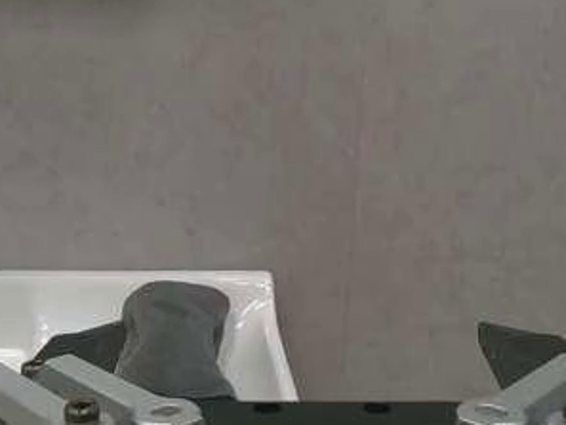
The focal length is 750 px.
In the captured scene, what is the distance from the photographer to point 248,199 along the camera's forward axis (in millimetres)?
708

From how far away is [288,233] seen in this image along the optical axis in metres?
0.723

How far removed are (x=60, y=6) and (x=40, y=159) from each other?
13.8 cm

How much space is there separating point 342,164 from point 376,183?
39mm

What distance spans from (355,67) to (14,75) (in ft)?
1.012

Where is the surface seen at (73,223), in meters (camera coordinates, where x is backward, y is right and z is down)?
(-0.690, -0.195, 0.010)

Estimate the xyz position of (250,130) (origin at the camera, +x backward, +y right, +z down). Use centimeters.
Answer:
(-69.1, -3.0, -7.7)

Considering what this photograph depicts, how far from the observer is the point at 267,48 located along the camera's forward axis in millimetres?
673

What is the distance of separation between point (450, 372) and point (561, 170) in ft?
0.773

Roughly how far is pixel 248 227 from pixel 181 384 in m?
0.193

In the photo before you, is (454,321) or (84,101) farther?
(454,321)

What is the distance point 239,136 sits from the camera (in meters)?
0.691

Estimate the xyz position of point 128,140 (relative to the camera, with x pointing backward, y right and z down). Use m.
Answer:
(-0.677, -0.142, -0.067)

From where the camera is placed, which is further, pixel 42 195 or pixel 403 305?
pixel 403 305

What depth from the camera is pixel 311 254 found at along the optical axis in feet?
2.399

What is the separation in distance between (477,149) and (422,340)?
0.202m

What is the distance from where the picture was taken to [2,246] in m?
0.687

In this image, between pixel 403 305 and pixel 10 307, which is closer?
pixel 10 307

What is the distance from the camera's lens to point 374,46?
0.686m

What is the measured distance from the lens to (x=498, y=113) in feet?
2.360

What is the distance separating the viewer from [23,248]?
69.1 cm
